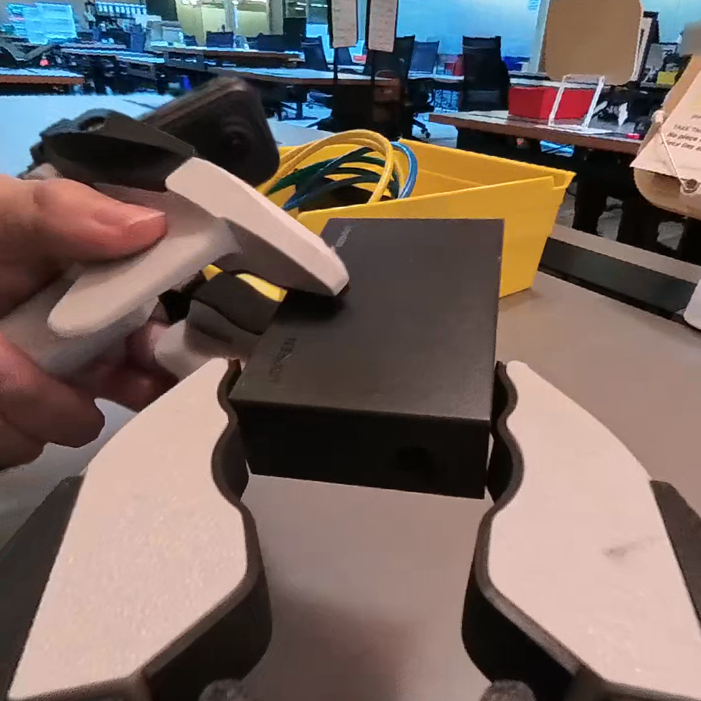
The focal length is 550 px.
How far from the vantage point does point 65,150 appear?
0.563 feet

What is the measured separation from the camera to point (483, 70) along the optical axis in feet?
14.099

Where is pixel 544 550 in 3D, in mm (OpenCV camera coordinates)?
(28, 29, 75)

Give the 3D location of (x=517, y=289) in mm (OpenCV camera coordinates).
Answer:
(152, -53, 496)

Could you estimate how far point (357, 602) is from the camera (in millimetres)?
202

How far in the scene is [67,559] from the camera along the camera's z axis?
0.245 ft

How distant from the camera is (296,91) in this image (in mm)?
3466

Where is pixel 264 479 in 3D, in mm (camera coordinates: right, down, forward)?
(-42, 64, 264)

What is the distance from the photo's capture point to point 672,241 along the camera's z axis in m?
2.786

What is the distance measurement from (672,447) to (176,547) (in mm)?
303

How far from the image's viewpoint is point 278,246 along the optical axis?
13.1cm

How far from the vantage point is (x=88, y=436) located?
18.3cm

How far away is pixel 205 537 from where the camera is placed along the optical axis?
0.078 metres
